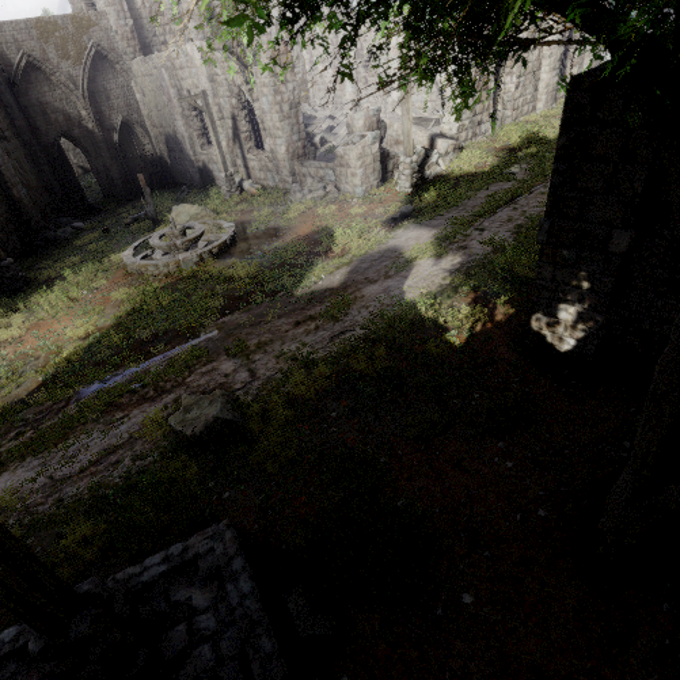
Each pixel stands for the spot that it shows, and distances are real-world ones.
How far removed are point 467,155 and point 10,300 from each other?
1865 cm

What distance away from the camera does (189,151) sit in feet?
91.2

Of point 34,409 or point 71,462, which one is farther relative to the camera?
point 34,409

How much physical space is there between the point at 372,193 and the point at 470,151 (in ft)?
20.9

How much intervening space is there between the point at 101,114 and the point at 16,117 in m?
4.93

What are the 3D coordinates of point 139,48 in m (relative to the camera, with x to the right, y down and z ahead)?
(-12.66, -18.28, 28.70)

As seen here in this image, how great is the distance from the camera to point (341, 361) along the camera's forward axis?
31.1ft

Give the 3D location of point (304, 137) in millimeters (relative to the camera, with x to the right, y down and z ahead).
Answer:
(-1647, -9420, 21153)

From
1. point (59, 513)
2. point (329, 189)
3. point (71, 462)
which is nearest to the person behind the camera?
point (59, 513)

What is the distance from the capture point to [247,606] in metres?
4.71

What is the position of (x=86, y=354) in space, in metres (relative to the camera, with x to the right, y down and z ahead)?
(-6.81, 0.43, 11.60)

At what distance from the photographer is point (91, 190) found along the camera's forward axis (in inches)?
1414

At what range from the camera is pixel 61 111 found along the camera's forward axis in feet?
87.8

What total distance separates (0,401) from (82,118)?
24.0 meters

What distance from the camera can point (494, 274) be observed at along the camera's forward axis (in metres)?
11.4

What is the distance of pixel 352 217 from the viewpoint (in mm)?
16630

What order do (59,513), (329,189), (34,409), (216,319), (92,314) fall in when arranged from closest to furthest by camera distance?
1. (59,513)
2. (34,409)
3. (216,319)
4. (92,314)
5. (329,189)

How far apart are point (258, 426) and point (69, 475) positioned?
360 centimetres

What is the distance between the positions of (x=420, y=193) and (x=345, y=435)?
12.7m

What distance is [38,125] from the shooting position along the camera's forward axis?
26066 millimetres

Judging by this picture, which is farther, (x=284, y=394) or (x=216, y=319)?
(x=216, y=319)

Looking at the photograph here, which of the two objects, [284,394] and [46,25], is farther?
[46,25]

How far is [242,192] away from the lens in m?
24.0
